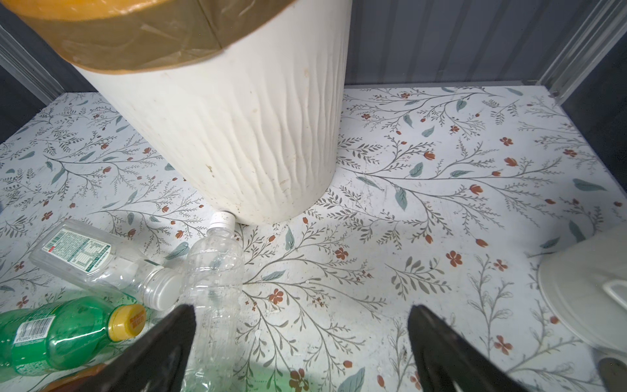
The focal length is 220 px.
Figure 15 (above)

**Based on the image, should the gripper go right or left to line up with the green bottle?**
left

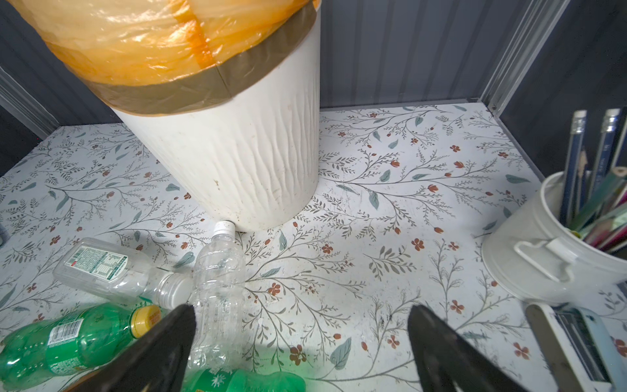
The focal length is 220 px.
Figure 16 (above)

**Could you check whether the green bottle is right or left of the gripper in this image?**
left

